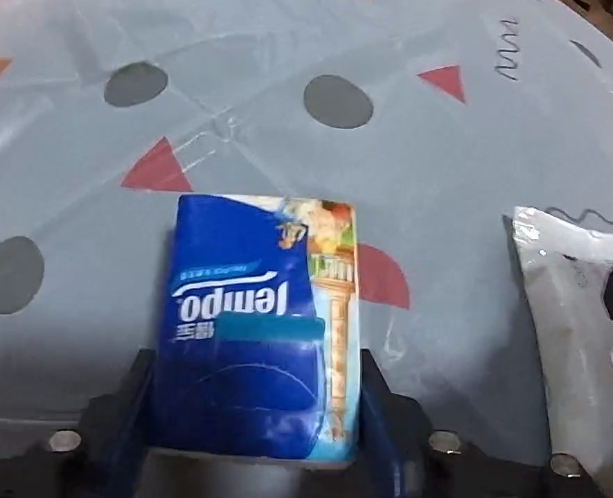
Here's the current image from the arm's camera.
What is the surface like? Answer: It is a shiny grey covering printed with red and dark grey shapes and squiggly lines.
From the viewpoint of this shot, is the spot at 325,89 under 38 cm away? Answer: Yes
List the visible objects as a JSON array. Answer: ["blue Tempo tissue pack", "whitish packet", "grey patterned table covering", "dark gripper fingers"]
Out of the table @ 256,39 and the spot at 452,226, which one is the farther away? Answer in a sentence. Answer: Comparing the spot at 452,226 and the table @ 256,39, the more distant object is the table @ 256,39.
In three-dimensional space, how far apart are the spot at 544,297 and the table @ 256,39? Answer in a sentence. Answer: Taking depth into account, the spot at 544,297 and the table @ 256,39 are 17.8 cm apart.
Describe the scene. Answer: A blue Tempo tissue pack sits between dark gripper fingers at the bottom of the view, with its label upside down. It is over a grey surface printed with red and dark grey shapes. A whitish packet is partly visible at the right edge.
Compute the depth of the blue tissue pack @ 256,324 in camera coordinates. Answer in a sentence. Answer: The blue tissue pack @ 256,324 appears at a camera distance of 10.5 cm.
